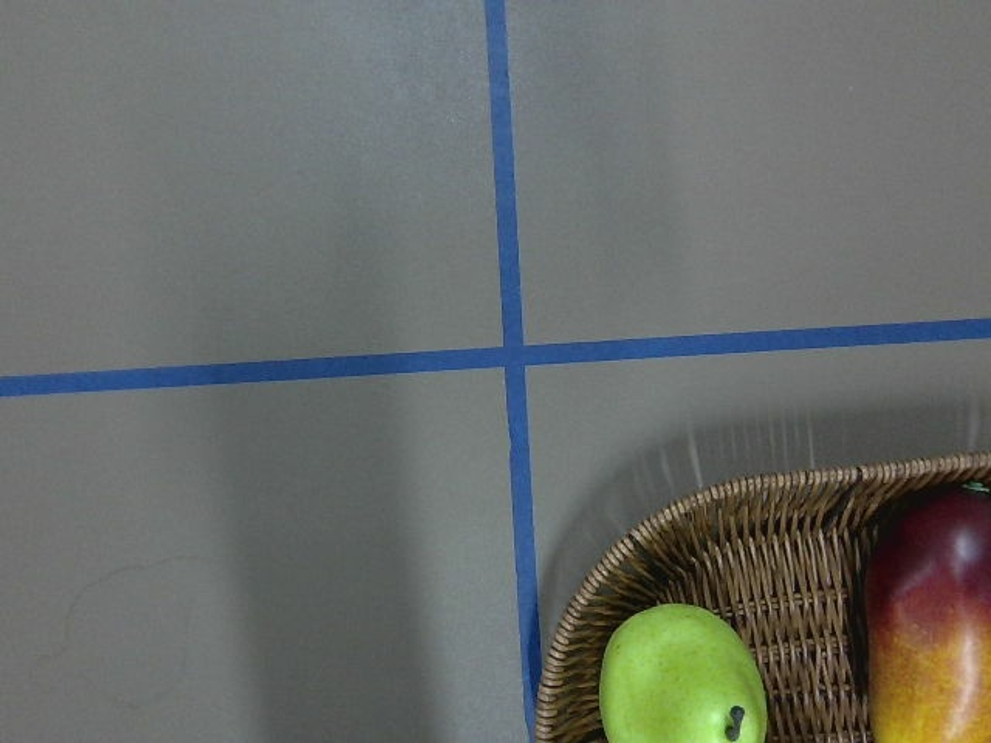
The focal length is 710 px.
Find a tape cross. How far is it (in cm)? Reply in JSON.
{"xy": [511, 355], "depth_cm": 35.3}
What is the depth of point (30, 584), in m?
0.353
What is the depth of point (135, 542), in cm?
35.3
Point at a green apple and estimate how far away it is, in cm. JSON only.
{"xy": [680, 680], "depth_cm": 27.6}
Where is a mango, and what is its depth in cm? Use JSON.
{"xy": [931, 621], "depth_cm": 29.1}
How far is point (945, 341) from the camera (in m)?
0.352
